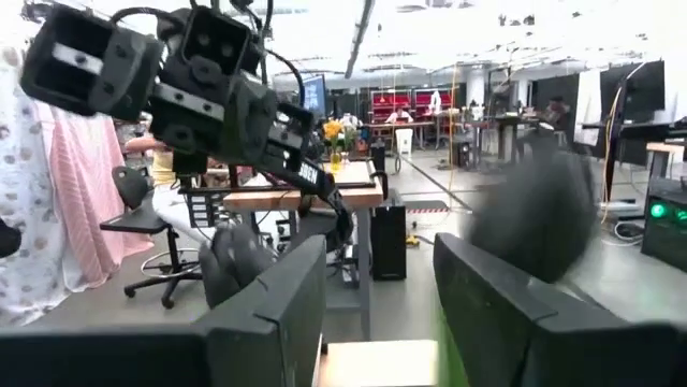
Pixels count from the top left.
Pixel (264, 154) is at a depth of 0.28m.
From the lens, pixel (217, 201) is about 1.80m away.
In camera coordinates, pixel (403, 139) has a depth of 5.66m.
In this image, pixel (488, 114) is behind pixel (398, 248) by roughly 2.83m.
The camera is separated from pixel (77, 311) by 2.33m.
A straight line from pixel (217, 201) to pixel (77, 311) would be 1.47m long.
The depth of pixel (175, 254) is 2.57m.
